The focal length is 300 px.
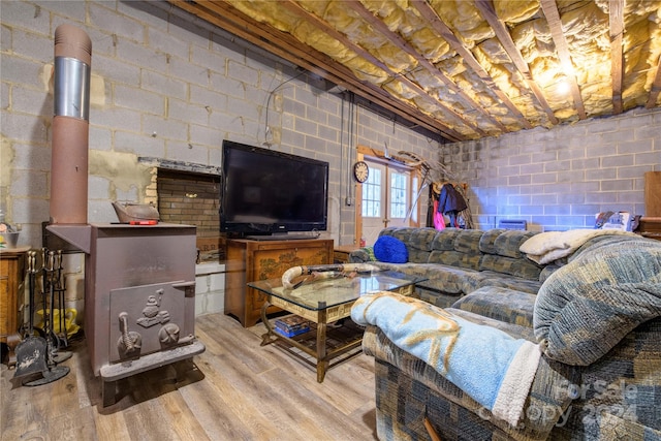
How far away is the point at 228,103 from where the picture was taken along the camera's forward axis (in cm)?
292

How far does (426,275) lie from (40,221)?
2971 millimetres

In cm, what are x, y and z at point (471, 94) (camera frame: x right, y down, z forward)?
(183, -163, 384)

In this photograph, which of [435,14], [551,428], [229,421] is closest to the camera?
[551,428]

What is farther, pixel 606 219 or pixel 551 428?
pixel 606 219

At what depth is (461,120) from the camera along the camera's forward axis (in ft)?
15.3

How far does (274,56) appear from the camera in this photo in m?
3.23

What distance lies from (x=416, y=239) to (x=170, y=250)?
2.48 metres

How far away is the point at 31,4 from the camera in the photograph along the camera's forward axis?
6.52 feet

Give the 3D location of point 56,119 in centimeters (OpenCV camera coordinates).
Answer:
(-144, -53, 156)

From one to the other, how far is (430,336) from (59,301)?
2369mm

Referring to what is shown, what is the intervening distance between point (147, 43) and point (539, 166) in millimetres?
5599

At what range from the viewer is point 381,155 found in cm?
462

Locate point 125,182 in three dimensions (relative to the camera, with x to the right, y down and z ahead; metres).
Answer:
(-1.62, -0.30, 2.34)

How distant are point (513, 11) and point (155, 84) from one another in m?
2.89

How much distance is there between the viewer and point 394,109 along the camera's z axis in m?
4.38

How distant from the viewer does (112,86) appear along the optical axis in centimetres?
227

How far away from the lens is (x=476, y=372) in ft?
2.51

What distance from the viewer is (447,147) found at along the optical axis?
600 centimetres

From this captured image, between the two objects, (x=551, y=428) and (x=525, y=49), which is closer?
(x=551, y=428)

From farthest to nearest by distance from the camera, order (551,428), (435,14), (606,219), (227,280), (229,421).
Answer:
(606,219), (227,280), (435,14), (229,421), (551,428)

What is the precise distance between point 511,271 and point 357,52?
245cm

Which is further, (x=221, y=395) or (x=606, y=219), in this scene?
(x=606, y=219)
